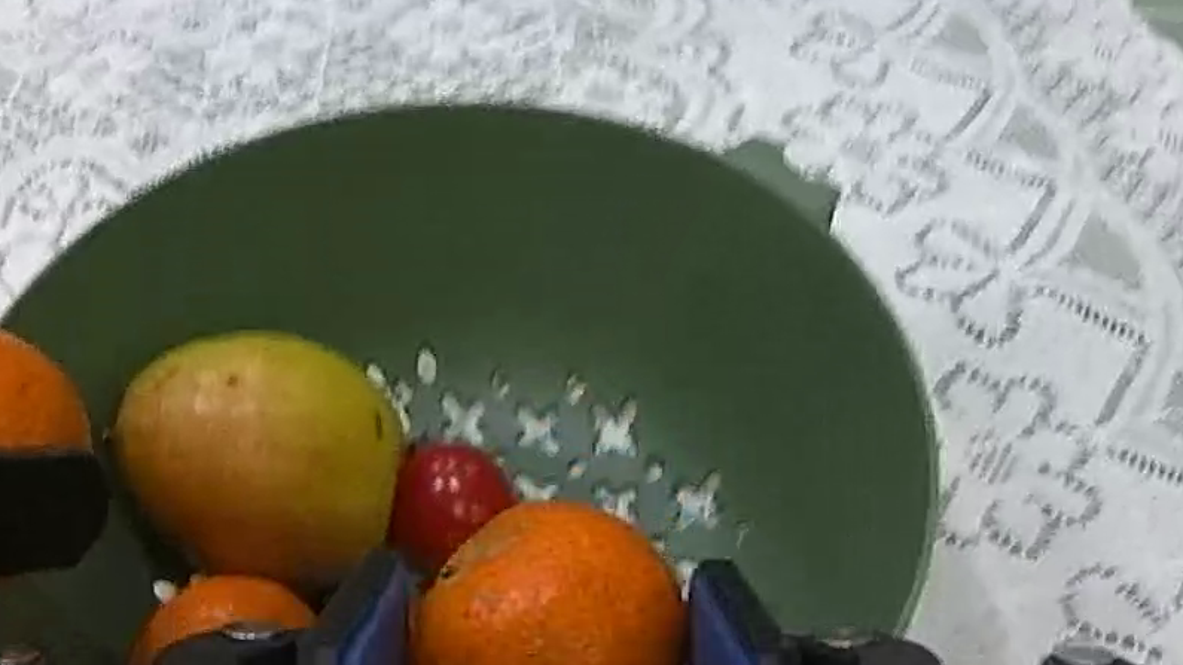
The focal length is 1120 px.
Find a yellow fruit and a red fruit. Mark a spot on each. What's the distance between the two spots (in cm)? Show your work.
Yellow fruit: pixel (256, 450), depth ≈ 23.0 cm
Red fruit: pixel (447, 490), depth ≈ 25.7 cm
Difference across the image ≈ 4.0 cm
Depth difference = 25.7 - 23.0 = 2.7 cm
Distance = √(difference across the image² + depth difference²) = √(4.0² + 2.7²) = 4.8 cm
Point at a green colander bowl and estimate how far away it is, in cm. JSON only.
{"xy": [637, 316], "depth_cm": 28.4}
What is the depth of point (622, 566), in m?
0.137
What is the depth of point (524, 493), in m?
0.291
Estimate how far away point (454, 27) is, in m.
0.456
